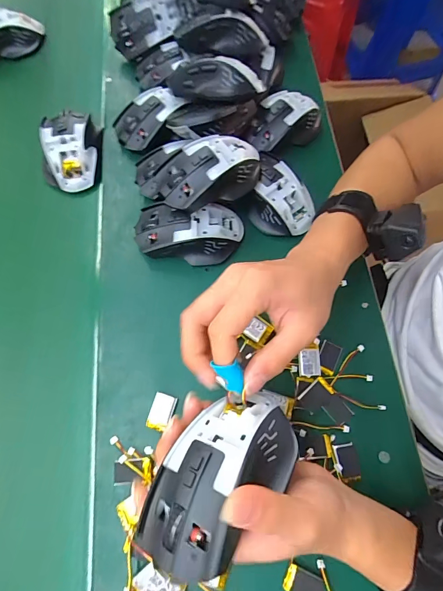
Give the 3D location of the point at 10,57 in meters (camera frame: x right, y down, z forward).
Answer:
(-0.312, -0.350, 0.510)

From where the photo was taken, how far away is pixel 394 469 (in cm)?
32.0

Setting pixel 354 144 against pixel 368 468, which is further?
pixel 354 144

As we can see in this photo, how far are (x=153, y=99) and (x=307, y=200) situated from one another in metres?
0.222

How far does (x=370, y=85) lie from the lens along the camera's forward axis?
3.413 ft

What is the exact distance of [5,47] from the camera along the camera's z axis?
1.637ft

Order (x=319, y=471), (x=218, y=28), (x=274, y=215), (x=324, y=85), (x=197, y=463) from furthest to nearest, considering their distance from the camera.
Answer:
(x=324, y=85) > (x=218, y=28) > (x=274, y=215) > (x=319, y=471) > (x=197, y=463)

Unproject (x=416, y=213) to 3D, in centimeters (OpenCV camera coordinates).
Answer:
(17.6, -7.4, 31.3)

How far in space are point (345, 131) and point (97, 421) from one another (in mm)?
1021

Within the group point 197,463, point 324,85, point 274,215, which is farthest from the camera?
point 324,85

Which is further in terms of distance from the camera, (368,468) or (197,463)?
(368,468)

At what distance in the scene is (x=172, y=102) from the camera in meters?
0.426

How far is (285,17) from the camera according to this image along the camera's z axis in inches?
19.55

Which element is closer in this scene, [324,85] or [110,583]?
[110,583]

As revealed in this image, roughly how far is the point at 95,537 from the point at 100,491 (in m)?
0.035

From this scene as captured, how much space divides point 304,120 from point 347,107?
66.7cm

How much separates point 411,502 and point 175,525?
0.237 meters

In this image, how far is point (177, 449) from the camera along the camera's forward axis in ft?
0.713

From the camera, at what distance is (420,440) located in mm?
424

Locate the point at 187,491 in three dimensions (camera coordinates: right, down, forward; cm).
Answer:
(-1.9, 10.9, 19.4)

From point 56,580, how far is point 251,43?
0.647 m

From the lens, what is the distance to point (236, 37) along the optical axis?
430mm

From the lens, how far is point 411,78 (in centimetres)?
131.9
